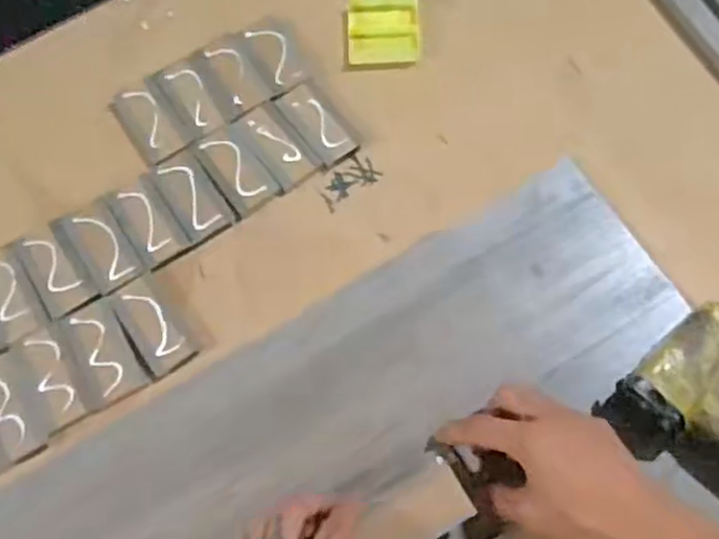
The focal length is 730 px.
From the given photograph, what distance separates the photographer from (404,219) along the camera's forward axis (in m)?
0.609

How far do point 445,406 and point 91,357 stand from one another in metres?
0.278

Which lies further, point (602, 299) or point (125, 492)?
point (602, 299)

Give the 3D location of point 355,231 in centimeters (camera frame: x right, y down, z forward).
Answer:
(-0.3, -3.2, 60.4)

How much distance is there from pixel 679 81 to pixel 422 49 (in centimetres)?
22.5

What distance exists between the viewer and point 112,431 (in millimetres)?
538

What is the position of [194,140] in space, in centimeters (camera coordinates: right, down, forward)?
(-14.0, -11.0, 62.0)

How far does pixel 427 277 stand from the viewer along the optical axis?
0.600 m

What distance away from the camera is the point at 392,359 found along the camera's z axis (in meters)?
0.585

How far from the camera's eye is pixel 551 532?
0.436 metres

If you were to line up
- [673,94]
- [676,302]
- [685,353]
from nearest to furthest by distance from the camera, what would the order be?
1. [685,353]
2. [676,302]
3. [673,94]

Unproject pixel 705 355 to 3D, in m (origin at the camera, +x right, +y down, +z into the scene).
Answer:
(0.240, 0.060, 0.499)

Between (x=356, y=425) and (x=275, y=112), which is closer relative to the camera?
(x=356, y=425)

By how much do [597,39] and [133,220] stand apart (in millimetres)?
433

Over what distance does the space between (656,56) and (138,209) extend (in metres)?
0.465

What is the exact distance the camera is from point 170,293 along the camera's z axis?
575 mm

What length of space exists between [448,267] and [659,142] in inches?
8.33

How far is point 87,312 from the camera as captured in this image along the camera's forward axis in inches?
22.50

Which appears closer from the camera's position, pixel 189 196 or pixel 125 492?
pixel 125 492

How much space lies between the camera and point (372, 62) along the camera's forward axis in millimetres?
645

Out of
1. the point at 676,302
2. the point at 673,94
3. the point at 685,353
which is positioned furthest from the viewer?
the point at 673,94

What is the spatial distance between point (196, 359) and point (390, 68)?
303 mm

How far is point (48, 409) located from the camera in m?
0.545
